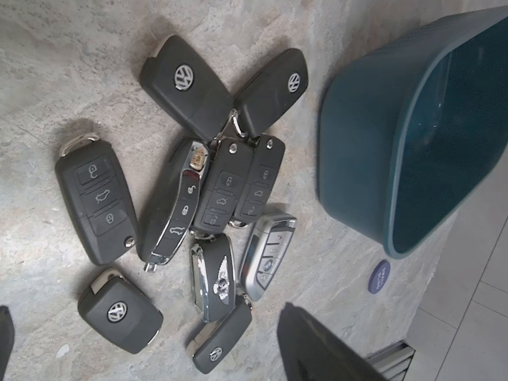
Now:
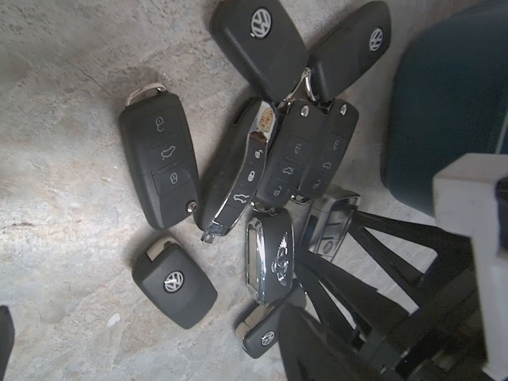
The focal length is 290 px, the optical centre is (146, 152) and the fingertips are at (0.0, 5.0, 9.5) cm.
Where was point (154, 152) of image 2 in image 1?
[88, 197]
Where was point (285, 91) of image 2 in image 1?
[214, 131]
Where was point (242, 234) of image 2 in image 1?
[187, 259]
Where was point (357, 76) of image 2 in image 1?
[280, 114]
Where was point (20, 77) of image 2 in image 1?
out of view
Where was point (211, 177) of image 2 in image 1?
[150, 212]
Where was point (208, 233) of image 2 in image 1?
[150, 263]
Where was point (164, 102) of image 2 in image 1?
[97, 151]
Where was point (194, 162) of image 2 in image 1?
[130, 201]
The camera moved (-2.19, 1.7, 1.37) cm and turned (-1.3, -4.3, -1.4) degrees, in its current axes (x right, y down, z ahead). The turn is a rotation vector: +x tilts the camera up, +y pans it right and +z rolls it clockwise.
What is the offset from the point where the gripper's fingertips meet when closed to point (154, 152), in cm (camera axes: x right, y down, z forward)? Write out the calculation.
Match in image 1: (88, 197)
Lens distortion: small
Without the rotation = (88, 197) rotated by (1.3, 4.3, 1.4) degrees = (110, 189)
Shift in x = 110 - 154 = -44 px
Pixels from centre = 110 - 146 = -36 px
Depth = (focal length * move right - pixels from centre * move ahead) / shift = (290 * (-2.19) - (-36) * 1.37) / (-44) = (-635.1 - (-49.32)) / (-44) = -585.78 / (-44) = 13.3 cm
Right of the camera = (x - centre x) * depth / focal length = (154 - 146) * 13.3 / 290 = 0.4 cm
Down from the camera = (y - centre y) * depth / focal length = (152 - 152) * 13.3 / 290 = 0.0 cm
From the fingertips = (right, down, depth) - fingertips = (0.4, 0.0, 13.3) - (0.0, 5.0, 9.5) = (0.4, -5.0, 3.8) cm
Would closing now pinch that exact spot? no
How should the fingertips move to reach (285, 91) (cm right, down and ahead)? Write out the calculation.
Match in image 1: (214, 131)
Lens distortion: small
Without the rotation = (214, 131) rotated by (1.3, 4.3, 1.4) degrees = (238, 126)
Shift in x = 238 - 285 = -47 px
Pixels from centre = 238 - 146 = 92 px
Depth = (focal length * move right - pixels from centre * move ahead) / shift = (290 * (-2.19) - 92 * 1.37) / (-47) = (-635.1 - 126.04) / (-47) = -761.14 / (-47) = 16.2 cm
Right of the camera ≈ 7.8 cm
Down from the camera ≈ -3.2 cm
From the fingertips = (right, down, depth) - fingertips = (7.8, -3.2, 16.2) - (0.0, 5.0, 9.5) = (7.8, -8.2, 6.7) cm
Would closing now pinch that exact spot? no
